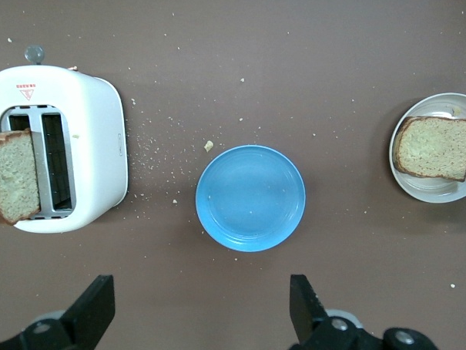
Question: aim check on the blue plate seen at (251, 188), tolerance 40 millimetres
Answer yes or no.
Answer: No

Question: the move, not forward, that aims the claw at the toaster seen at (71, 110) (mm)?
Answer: Left 180 millimetres, up 116 millimetres

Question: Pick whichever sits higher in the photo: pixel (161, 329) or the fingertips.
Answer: The fingertips

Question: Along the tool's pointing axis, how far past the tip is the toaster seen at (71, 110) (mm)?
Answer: 221 millimetres

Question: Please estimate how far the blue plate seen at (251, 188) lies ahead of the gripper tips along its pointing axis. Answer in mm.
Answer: 389 millimetres

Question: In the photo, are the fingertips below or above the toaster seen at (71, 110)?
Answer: Below

